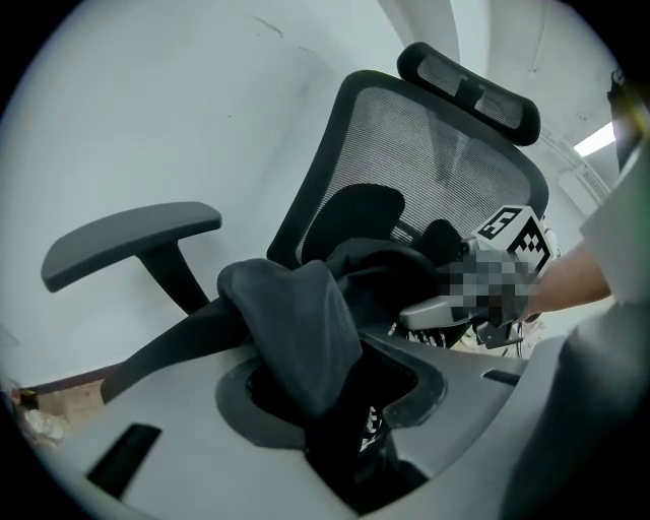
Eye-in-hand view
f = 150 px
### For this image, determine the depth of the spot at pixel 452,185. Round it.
Approx. 22 cm

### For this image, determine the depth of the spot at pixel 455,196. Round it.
Approx. 22 cm

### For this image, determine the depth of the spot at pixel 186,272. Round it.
Approx. 19 cm

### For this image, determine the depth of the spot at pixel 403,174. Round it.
Approx. 25 cm

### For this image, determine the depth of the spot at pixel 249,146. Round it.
Approx. 24 cm

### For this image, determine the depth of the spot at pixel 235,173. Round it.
Approx. 26 cm

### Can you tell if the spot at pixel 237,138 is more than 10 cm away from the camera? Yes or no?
Yes

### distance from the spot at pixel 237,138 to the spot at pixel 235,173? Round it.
Approx. 7 cm

